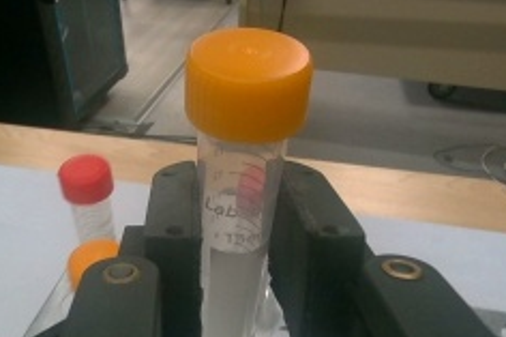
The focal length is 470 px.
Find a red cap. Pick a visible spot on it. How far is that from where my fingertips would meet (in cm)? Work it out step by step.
Where the fingertips would meet: pixel (238, 233), depth ≈ 11.2 cm
Red cap: pixel (86, 177), depth ≈ 18.3 cm
Ahead = object depth - fingertip depth = 18.3 - 11.2 = 7.1 cm
Right of the fingertips ≈ -5.4 cm
Down from the fingertips ≈ -1.8 cm
Straight-line distance = √(ahead² + right² + down²) = √(7.1² + (-5.4)² + (-1.8)²) = 9.1 cm
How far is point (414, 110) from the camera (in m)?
1.968
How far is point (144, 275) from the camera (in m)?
0.071
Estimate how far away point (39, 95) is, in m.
1.535
